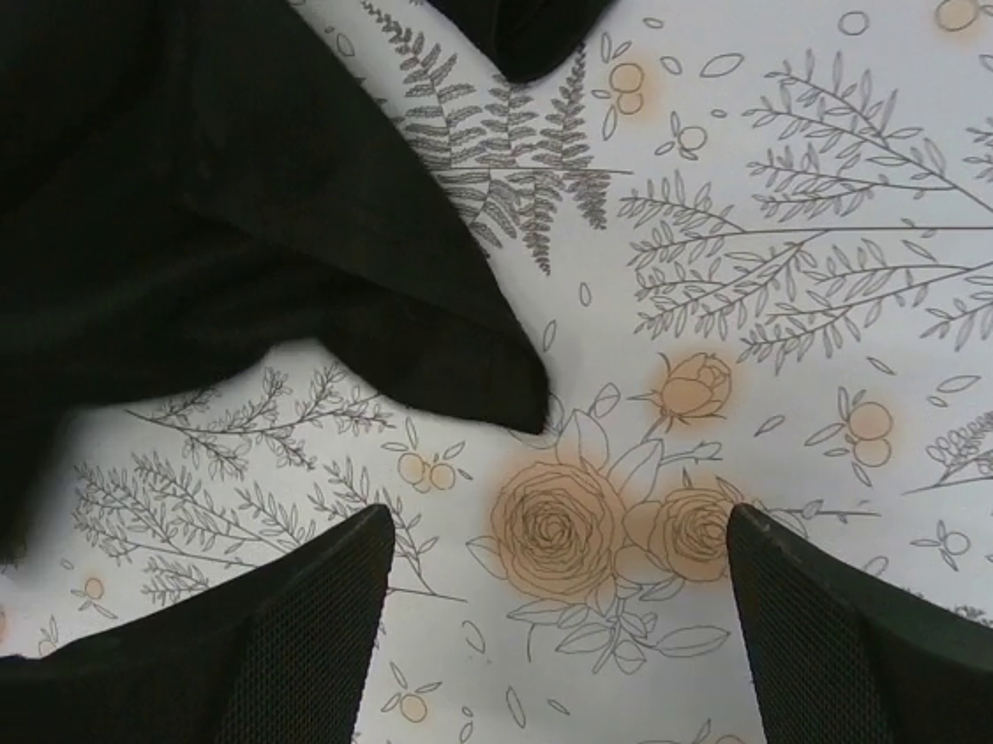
Question: Along the approach direction, how far must the gripper still advance to reach the floral table cover seen at (882, 265)? Use cm.
Answer: 5.9

Question: The floral table cover seen at (882, 265), relative to the gripper: left side or right side?
Answer: right

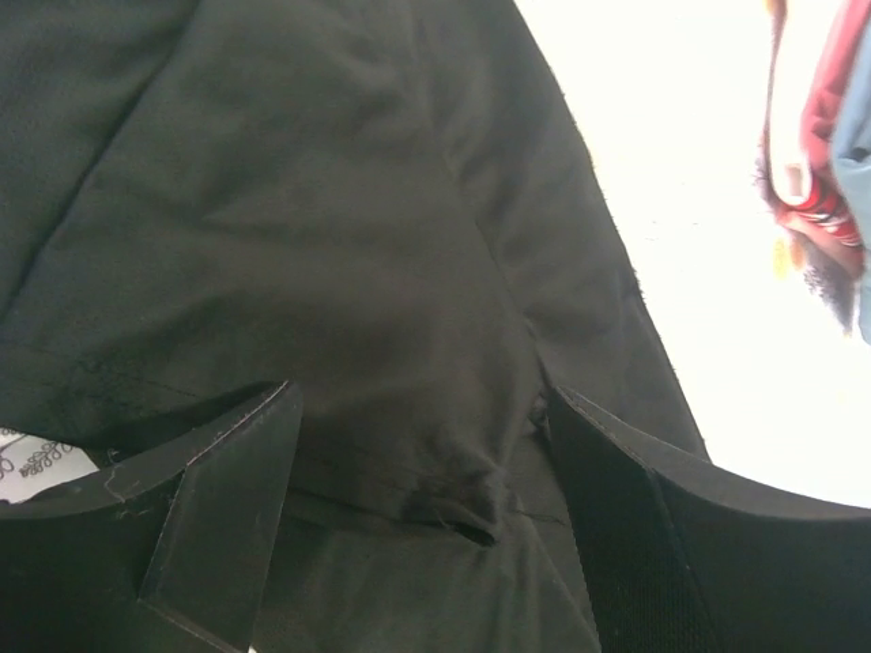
Question: The pale label seen at (41, 464), relative to the gripper: left side or right side?
Answer: left

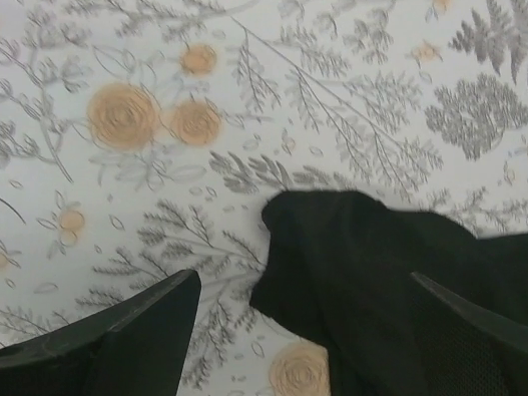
Question: The black t-shirt seen at (361, 261), relative to the gripper: left side or right side?
Answer: right

